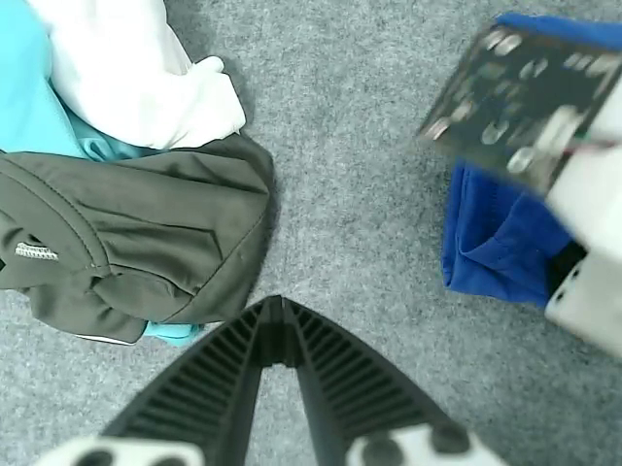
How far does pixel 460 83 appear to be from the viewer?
121 millimetres

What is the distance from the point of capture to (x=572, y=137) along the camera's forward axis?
103 millimetres

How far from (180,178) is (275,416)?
147 mm

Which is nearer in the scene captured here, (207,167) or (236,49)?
(207,167)

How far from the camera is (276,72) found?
26.3 cm

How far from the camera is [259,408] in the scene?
258mm

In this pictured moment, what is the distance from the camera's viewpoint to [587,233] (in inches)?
4.34

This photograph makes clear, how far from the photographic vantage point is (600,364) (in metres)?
0.238

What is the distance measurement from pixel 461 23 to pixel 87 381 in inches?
12.19

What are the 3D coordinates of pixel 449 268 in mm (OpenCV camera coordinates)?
(77, 19, 242)

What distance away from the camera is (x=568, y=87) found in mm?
106

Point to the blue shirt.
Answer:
(496,234)

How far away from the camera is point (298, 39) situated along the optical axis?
0.858ft

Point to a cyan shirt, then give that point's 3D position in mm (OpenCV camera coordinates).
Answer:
[29,96], at (-138, -68, 216)

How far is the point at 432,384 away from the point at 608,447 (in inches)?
3.89

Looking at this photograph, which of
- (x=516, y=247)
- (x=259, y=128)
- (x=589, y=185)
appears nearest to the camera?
(x=589, y=185)

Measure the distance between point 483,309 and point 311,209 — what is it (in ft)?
0.368

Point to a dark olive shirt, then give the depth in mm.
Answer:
(137, 244), 220 mm

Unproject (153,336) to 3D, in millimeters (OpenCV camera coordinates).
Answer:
(-96, 63, 270)

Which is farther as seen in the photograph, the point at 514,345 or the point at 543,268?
the point at 514,345

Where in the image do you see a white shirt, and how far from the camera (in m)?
(126, 79), 0.227 m
